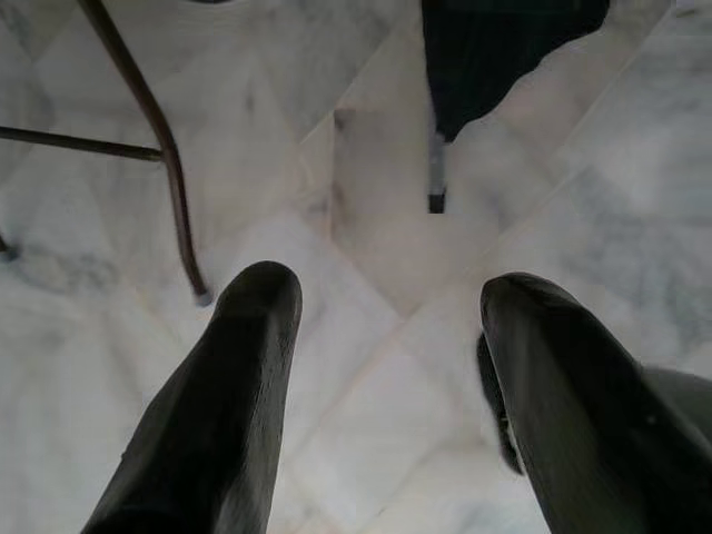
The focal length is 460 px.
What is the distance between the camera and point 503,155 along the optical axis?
631 millimetres

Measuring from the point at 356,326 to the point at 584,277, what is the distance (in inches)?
12.46

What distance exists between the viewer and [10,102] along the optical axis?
0.857 m

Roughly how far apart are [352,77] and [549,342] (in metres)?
0.688

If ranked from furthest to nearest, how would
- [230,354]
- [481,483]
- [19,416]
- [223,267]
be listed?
[19,416] > [223,267] > [481,483] > [230,354]

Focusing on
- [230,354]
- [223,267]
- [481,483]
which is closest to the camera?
[230,354]

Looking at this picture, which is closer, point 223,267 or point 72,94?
point 223,267

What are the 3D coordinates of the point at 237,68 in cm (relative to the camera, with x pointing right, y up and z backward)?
(-21.3, 33.8, -76.1)

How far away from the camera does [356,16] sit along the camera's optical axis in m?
0.700

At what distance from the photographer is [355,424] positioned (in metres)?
0.640

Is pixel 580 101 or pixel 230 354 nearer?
pixel 230 354

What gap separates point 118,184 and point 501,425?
0.730m

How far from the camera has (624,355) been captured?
0.069 metres

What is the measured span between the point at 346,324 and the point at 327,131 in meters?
0.293

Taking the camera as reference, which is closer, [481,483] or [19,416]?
[481,483]

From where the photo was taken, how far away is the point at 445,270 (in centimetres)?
63.3

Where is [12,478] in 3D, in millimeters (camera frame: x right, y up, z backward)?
(-619, -372, -795)

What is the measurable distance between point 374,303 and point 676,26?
554 millimetres

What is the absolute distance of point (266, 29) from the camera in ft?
2.474

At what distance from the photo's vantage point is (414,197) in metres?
0.650

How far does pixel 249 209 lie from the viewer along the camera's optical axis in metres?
0.705

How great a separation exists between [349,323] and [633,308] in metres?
0.378

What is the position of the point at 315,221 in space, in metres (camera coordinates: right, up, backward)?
(-0.071, 0.068, -0.679)
